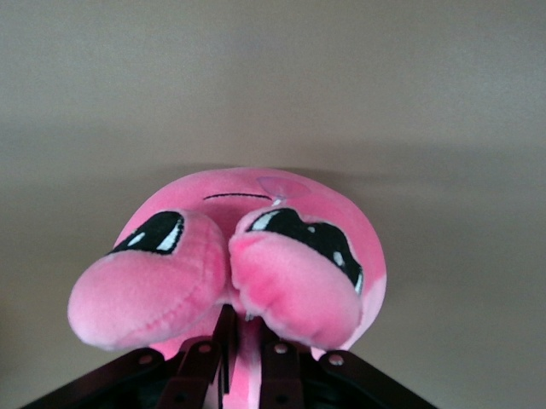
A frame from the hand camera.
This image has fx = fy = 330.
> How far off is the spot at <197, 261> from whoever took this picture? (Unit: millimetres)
About 111 mm.
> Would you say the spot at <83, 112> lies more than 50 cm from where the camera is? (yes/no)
No
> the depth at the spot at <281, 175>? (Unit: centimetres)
Maybe 23.4 cm.
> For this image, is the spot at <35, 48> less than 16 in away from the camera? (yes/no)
Yes
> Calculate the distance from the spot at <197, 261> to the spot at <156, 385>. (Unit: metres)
It's about 0.042 m.
